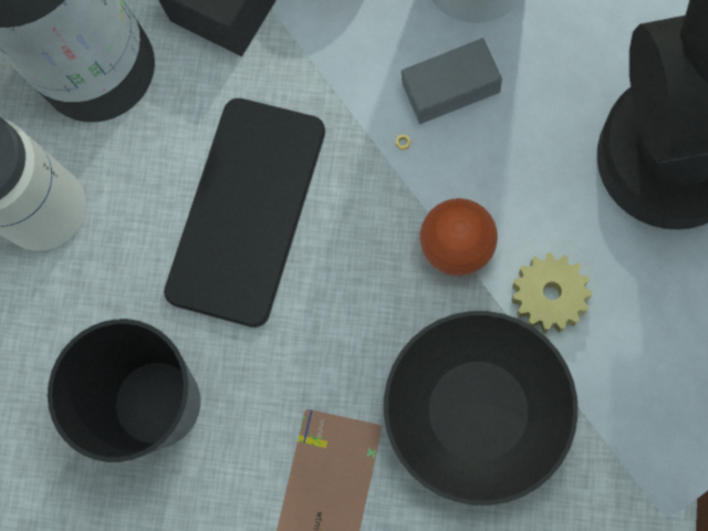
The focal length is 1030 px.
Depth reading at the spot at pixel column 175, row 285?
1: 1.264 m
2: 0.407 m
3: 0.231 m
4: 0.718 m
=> 4
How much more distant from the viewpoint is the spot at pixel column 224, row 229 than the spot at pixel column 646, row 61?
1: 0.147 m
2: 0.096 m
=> 1
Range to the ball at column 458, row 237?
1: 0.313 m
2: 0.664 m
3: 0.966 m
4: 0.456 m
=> 2
